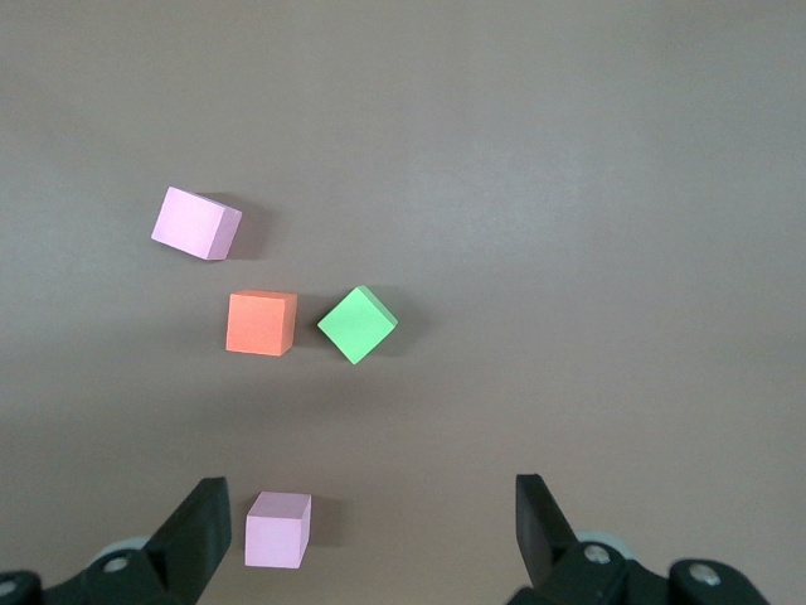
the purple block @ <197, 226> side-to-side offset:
8.0 inches to the left
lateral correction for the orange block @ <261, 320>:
5.5 inches to the left
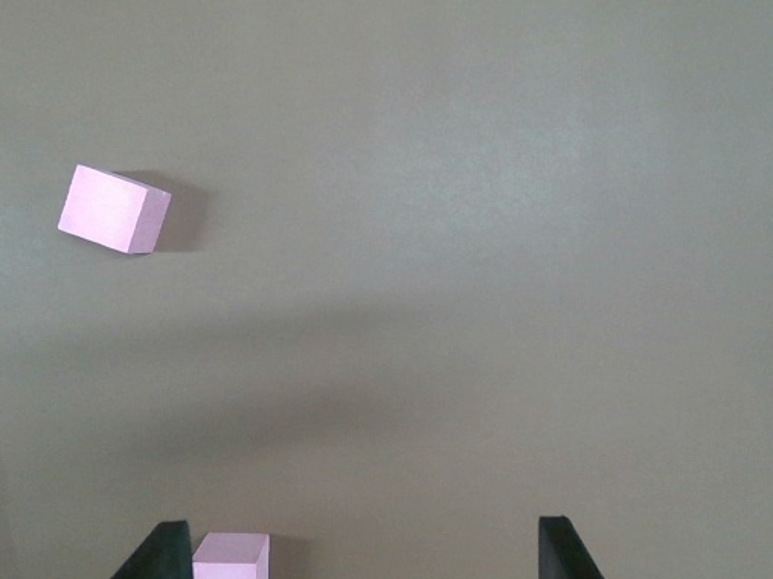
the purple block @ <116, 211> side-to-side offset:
9.1 inches to the left
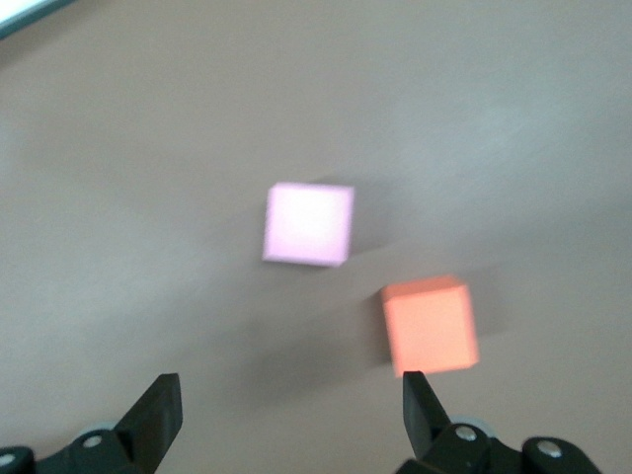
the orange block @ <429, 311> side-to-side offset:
3.9 inches to the right
